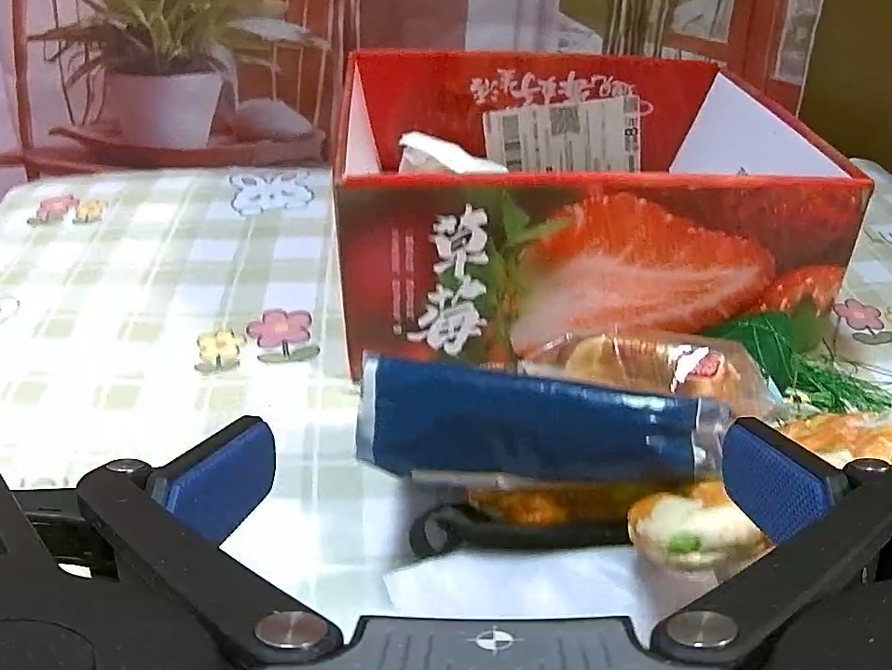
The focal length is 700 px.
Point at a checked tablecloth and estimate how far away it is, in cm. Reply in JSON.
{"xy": [90, 301], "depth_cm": 43.6}
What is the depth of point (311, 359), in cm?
41.2
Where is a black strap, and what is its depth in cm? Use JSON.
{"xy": [473, 530], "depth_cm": 25.1}
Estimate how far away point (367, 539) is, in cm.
30.5
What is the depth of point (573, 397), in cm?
23.9
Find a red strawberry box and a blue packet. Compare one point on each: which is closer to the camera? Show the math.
Red strawberry box: at (603, 264), depth ≈ 37.4 cm
Blue packet: at (528, 423), depth ≈ 24.2 cm
Comparison: 24.2 < 37.4
Closer to the camera: blue packet
